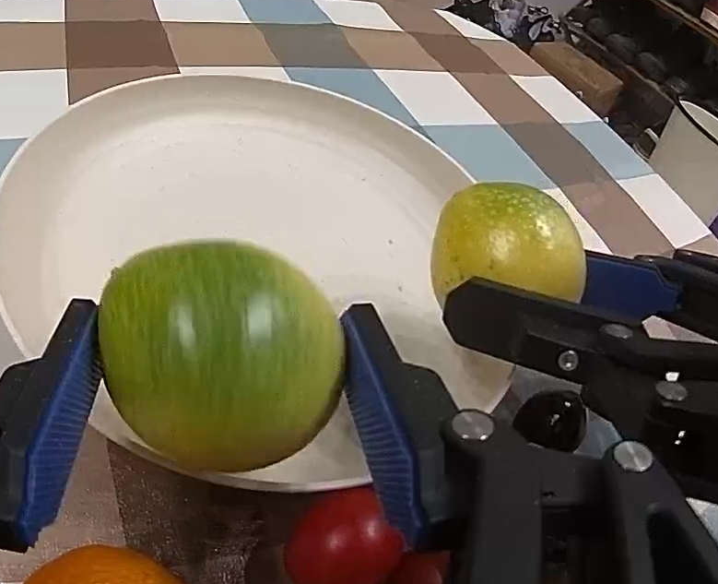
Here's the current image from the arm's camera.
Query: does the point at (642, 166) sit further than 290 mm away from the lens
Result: Yes.
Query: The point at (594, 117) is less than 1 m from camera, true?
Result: Yes.
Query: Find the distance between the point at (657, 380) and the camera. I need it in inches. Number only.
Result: 5.2
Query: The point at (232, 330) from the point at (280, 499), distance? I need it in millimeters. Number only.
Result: 104
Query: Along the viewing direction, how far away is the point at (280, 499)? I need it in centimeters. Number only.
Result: 18.1
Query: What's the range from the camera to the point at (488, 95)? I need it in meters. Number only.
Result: 0.430
